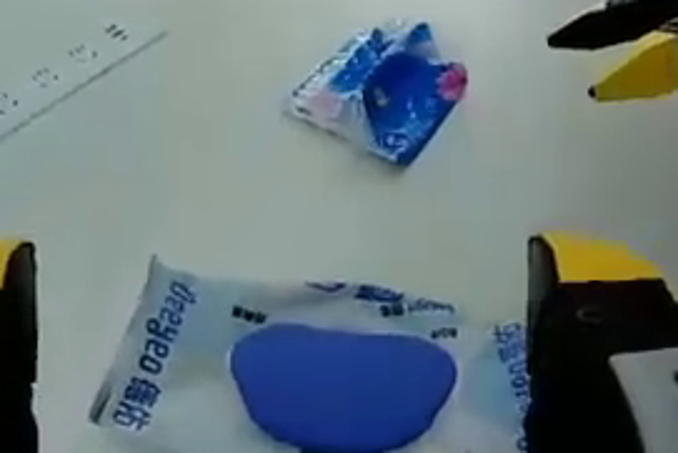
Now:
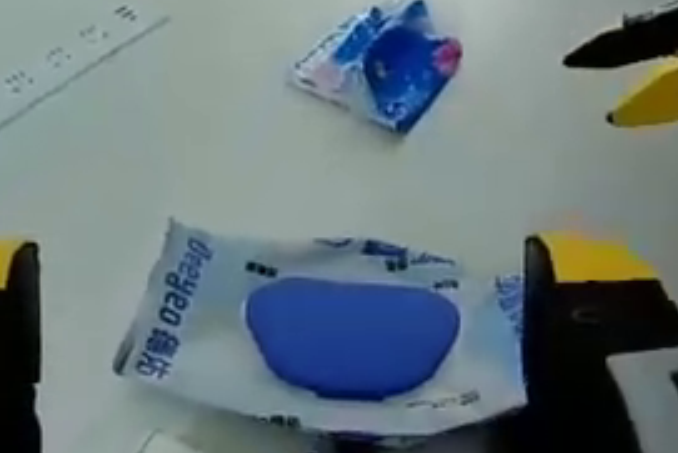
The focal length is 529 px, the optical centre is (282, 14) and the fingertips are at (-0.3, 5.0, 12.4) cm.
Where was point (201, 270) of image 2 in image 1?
[184, 316]
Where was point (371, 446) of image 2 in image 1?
out of view
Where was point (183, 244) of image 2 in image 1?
[165, 287]
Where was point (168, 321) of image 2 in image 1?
[148, 369]
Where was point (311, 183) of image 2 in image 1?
[304, 219]
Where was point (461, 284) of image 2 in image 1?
[460, 332]
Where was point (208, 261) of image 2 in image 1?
[192, 306]
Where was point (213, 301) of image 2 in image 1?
[197, 348]
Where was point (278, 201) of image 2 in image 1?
[269, 237]
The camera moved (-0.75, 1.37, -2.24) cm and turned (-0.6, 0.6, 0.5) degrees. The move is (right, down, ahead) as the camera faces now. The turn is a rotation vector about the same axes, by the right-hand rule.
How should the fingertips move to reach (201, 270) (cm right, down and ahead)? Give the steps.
Match in image 1: (184, 316)
Lens distortion: too large to triangulate
Estimated depth ≈ 25.7 cm
Right of the camera ≈ -4.3 cm
Down from the camera ≈ 13.7 cm
From the fingertips = (right, down, depth) - fingertips = (-4.3, 13.7, 25.7) - (-0.3, 5.0, 12.4) = (-4.0, 8.7, 13.3) cm
Between the fingers? no
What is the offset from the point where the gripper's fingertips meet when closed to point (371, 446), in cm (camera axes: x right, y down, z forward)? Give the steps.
Match in image 1: out of view, so can't triangulate
Estimated depth ≈ 18.6 cm
Right of the camera ≈ 4.2 cm
Down from the camera ≈ 20.5 cm
From the fingertips = (right, down, depth) - fingertips = (4.2, 20.5, 18.6) - (-0.3, 5.0, 12.4) = (4.5, 15.5, 6.2) cm
Between the fingers? no
